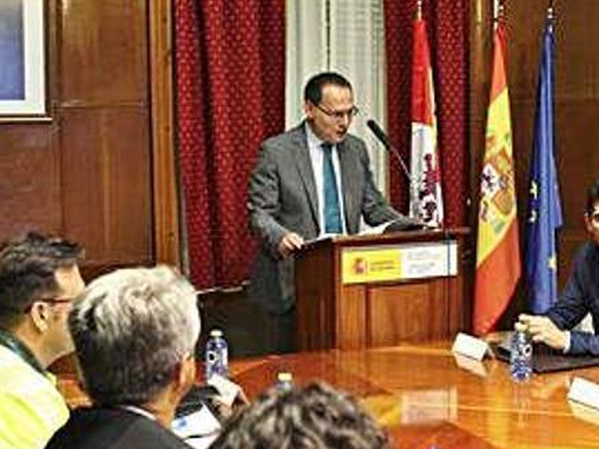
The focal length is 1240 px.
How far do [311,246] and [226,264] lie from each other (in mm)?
1240

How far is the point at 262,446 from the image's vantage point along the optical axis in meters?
1.25

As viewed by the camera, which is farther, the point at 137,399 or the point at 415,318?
the point at 415,318

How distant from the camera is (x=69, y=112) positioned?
4.87 meters

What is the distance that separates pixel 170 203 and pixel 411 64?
122cm

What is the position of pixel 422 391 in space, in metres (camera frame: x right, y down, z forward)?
(0.31, 0.43, 3.17)

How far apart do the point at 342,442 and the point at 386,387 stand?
199 cm

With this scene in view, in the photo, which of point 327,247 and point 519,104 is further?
point 519,104

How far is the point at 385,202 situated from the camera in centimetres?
472

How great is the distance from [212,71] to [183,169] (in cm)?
41

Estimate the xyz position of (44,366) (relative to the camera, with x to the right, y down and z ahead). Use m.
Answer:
(-0.51, 0.29, 2.55)

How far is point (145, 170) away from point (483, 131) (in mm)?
1533

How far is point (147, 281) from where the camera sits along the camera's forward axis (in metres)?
2.03

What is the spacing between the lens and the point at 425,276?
391cm

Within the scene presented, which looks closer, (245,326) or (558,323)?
(558,323)

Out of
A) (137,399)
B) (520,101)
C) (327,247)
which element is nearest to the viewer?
(137,399)

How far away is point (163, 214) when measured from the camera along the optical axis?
198 inches

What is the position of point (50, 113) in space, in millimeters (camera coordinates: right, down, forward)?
(-954, -425, 4837)

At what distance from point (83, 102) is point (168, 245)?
659 millimetres

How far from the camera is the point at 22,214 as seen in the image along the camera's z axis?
15.9 ft

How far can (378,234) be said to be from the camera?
3.89 meters

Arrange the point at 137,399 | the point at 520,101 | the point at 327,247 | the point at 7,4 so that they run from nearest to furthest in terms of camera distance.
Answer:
the point at 137,399, the point at 327,247, the point at 7,4, the point at 520,101

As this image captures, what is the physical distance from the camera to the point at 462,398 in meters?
3.09
